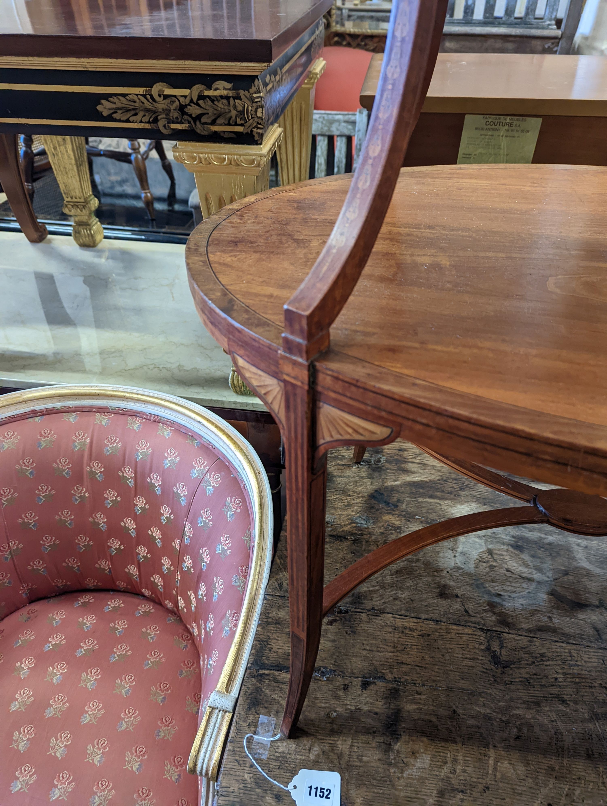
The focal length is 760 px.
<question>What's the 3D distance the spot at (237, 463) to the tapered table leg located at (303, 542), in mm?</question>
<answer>That's roughly 421 mm.</answer>
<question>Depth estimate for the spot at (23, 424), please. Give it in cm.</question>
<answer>Roughly 185.1 cm.</answer>
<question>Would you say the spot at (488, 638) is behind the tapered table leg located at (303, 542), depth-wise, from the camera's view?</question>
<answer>yes</answer>
